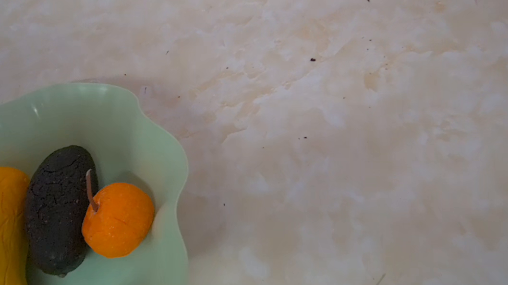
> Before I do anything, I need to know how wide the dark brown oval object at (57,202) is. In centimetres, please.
Probably around 4.1 centimetres.
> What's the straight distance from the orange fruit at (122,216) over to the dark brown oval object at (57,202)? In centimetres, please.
roughly 5.0 centimetres
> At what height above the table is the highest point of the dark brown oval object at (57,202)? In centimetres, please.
Its top is 5.1 centimetres up.
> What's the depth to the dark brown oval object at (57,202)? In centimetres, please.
It's 23.6 centimetres away.
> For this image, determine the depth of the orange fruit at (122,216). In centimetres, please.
Looks like 23.0 centimetres.
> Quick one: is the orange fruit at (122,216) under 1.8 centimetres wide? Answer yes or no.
no
